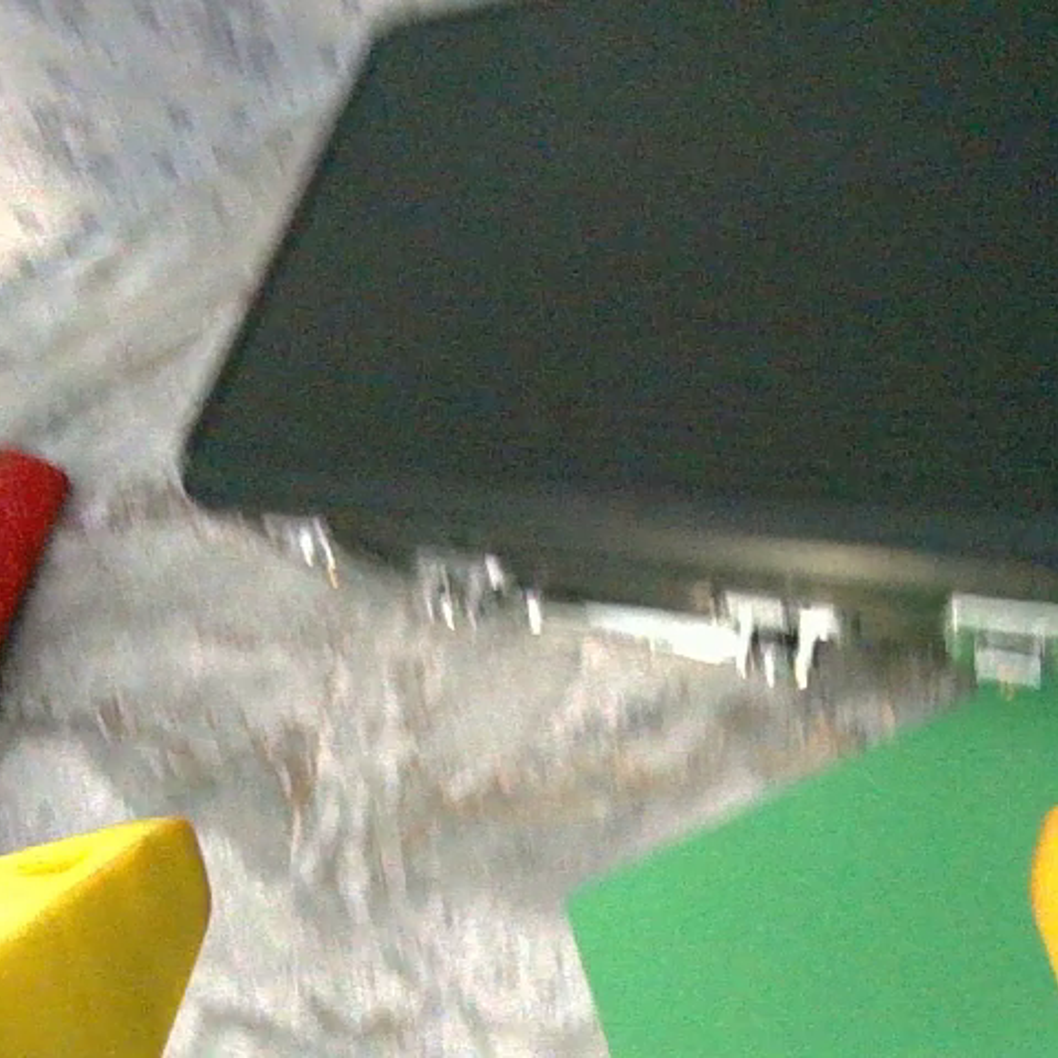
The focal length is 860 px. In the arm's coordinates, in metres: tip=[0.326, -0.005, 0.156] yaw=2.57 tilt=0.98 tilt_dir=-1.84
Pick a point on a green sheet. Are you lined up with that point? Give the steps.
Green sheet: pixel (851, 920)
Where the gripper would land if it went straight down: (854, 915)
Offset right in the picture ≈ 0.000 m
Offset up in the picture ≈ -0.001 m
Picture right, in the arm's axes = (cos(yaw), sin(yaw)) = (cos(2.57), sin(2.57)) = (-0.841, 0.541)
Picture up, in the arm's axes = (-sin(yaw), cos(yaw)) = (-0.541, -0.841)
Move = offset right × picture right + offset up × picture up = 0.000 × (-0.841, 0.541) + (-0.001) × (-0.541, -0.841) = (0.001, 0.001) m
Target = tip + move = (0.326, -0.005) + (0.001, 0.001) = (0.327, -0.004) m
Distance to move = √(0.001² + 0.001²) = 0.001 m
Lined up (within 0.02 m)? 0.001 < 0.02, so yes
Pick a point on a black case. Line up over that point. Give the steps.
Black case: pixel (880, 309)
Where the gripper would land if it went straight down: (854, 915)
Offset right in the picture ≈ 0.036 m
Offset up in the picture ≈ 0.118 m
Picture right, in the arm's axes = (cos(yaw), sin(yaw)) = (cos(2.57), sin(2.57)) = (-0.841, 0.541)
Picture up, in the arm's axes = (-sin(yaw), cos(yaw)) = (-0.541, -0.841)
Move = offset right × picture right + offset up × picture up = 0.036 × (-0.841, 0.541) + 0.118 × (-0.541, -0.841) = (-0.094, -0.080) m
Target = tip + move = (0.326, -0.005) + (-0.094, -0.080) = (0.232, -0.085) m
Distance to move = √((-0.094)² + (-0.080)²) = 0.123 m
Lined up already (within 0.02 m)? 0.123 ≥ 0.02, so no
